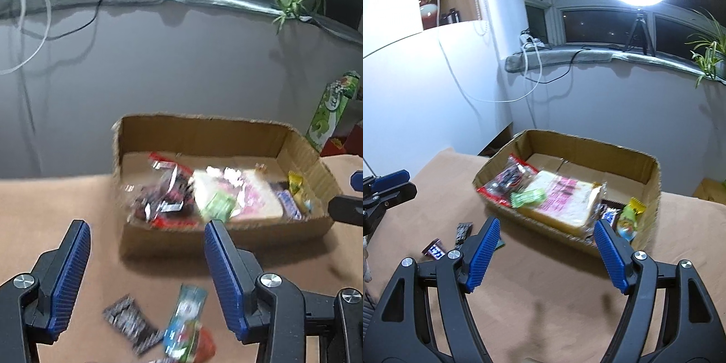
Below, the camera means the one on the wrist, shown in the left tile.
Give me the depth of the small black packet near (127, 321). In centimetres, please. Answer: 21.2 centimetres
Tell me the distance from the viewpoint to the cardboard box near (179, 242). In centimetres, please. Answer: 24.8 centimetres
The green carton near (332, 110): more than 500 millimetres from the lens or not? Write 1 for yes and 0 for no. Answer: 1
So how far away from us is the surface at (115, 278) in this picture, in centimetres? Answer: 24.8 centimetres
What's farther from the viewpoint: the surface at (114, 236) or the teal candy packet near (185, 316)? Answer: the surface at (114, 236)
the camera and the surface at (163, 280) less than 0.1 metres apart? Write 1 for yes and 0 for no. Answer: 0
